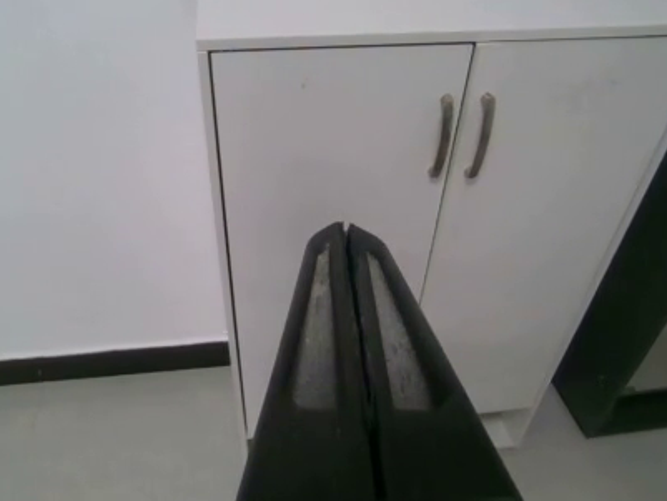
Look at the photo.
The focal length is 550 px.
- Compute the depth of the surface at column 664, row 57 in camera coordinates. Reply in plain English.
- From where the picture was taken, the surface at column 664, row 57 is about 595 millimetres away.
- Compute the depth of the surface at column 137, row 486 in camera coordinates. Reply in plain English.
- From where the picture was taken, the surface at column 137, row 486 is about 984 millimetres away.
- Compute the depth of the surface at column 651, row 235 in camera coordinates. Reply in plain English.
- From where the picture was taken, the surface at column 651, row 235 is about 903 millimetres away.
- Compute the depth of the surface at column 456, row 297 in camera coordinates. Reply in plain English.
- From where the picture was taken, the surface at column 456, row 297 is about 772 millimetres away.
- Compute the depth of the surface at column 644, row 65 in camera coordinates. Reply in plain English.
- From where the picture was taken, the surface at column 644, row 65 is about 598 millimetres away.
- Compute the depth of the surface at column 388, row 95 in camera coordinates. Reply in plain English.
- From where the picture was taken, the surface at column 388, row 95 is about 553 millimetres away.
